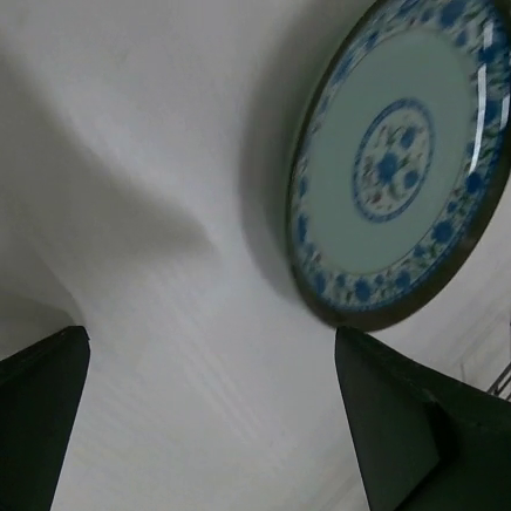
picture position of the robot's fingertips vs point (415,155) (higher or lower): Lower.
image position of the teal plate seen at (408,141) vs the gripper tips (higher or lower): Higher.
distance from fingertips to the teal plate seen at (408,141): 5.0 in.
